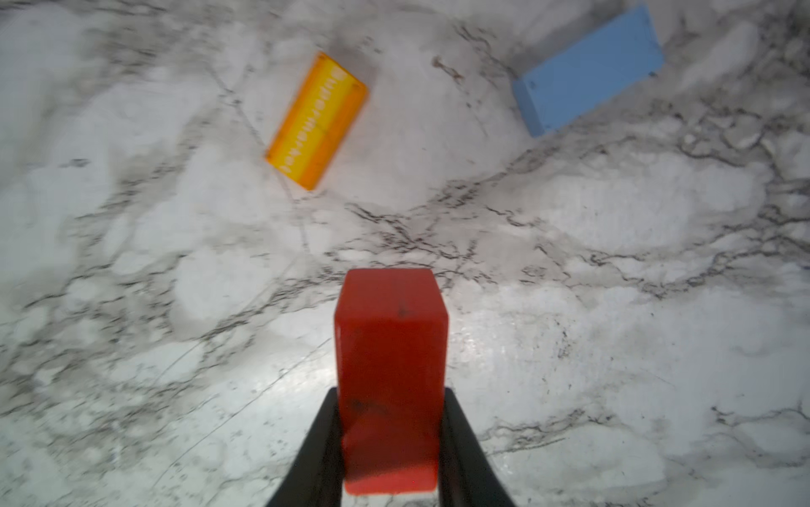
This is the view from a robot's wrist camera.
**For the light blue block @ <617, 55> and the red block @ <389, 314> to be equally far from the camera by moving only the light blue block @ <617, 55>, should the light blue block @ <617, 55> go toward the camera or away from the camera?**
Toward the camera.

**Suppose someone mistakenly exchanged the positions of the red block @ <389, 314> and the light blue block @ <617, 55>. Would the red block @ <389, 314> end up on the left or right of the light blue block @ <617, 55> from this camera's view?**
Right.

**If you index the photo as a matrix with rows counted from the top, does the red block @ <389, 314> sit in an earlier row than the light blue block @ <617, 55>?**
No.

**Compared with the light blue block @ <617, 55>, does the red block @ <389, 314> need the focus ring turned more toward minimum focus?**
Yes.

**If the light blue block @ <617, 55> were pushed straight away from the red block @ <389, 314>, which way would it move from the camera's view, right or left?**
Right.

